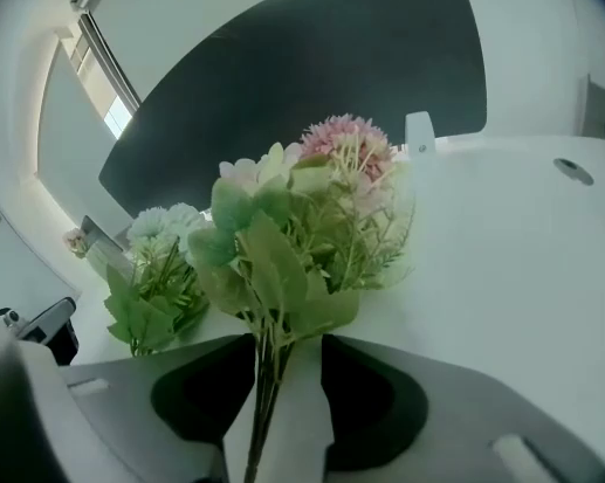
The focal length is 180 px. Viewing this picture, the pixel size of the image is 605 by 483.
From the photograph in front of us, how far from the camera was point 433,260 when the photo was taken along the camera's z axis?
0.116 meters

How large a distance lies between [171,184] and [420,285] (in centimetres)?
42.2

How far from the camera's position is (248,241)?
8.5 cm

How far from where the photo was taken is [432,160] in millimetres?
195

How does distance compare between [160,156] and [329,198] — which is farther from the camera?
[160,156]

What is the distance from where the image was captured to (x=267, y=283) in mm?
83

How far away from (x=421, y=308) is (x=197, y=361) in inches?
4.95

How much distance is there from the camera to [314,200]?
0.300 feet

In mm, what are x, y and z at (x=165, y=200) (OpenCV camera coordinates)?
(-307, -96, 331)

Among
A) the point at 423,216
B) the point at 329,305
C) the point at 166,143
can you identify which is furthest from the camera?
the point at 166,143

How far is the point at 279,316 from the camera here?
83mm

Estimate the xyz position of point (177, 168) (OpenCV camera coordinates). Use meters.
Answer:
(-0.230, -0.137, 0.272)

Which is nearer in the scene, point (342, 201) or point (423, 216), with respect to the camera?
point (342, 201)

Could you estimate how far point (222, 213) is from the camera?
0.092m

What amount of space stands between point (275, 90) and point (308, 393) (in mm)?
299

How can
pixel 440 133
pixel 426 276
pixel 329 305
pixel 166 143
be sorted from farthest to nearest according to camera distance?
1. pixel 166 143
2. pixel 440 133
3. pixel 426 276
4. pixel 329 305

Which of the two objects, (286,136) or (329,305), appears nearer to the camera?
(329,305)

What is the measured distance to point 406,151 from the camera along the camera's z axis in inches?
8.45

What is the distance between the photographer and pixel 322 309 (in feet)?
0.271

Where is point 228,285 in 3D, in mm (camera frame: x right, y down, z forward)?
(-41, 25, 91)

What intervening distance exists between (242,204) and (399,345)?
122 mm

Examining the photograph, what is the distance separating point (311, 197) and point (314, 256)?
0.104 ft

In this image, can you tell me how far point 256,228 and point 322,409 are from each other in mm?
107
